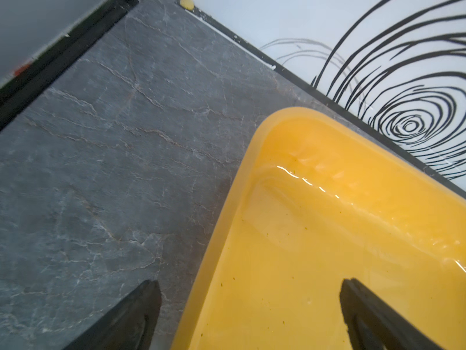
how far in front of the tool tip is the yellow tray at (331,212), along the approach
Around 11.1 centimetres

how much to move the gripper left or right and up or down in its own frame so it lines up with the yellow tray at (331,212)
Right 9.0 centimetres and down 4.0 centimetres

